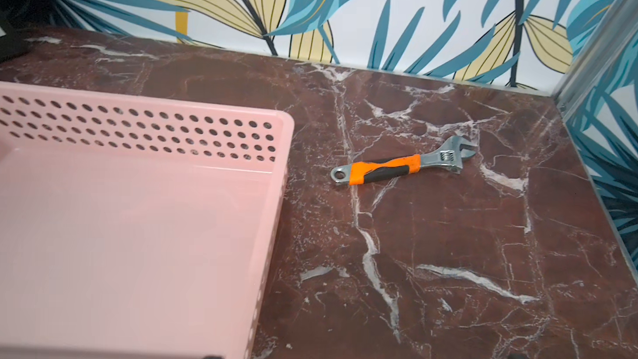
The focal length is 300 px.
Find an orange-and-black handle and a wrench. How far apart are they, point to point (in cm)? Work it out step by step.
Orange-and-black handle: at (360, 172), depth ≈ 35.8 cm
Wrench: at (456, 150), depth ≈ 39.9 cm
Difference in the image plane ≈ 13.4 cm
Depth difference = 39.9 − 35.8 = 4.1 cm
Total distance = √(difference in the image plane² + depth difference²) = √(13.4² + 4.1²) = 14.0 cm
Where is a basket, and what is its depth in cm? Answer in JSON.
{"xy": [115, 198], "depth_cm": 31.7}
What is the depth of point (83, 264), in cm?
27.7
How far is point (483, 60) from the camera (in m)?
0.519
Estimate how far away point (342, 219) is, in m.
0.337
